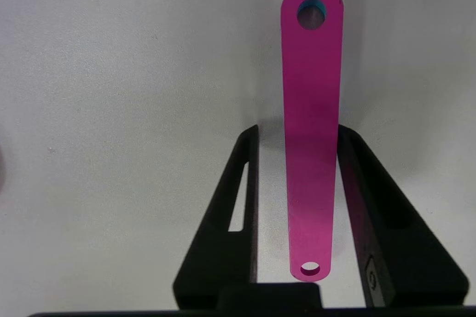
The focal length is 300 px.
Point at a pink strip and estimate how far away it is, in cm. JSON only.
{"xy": [310, 47], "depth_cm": 9.2}
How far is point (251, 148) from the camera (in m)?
0.106
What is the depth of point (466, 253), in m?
0.153
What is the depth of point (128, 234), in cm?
15.1
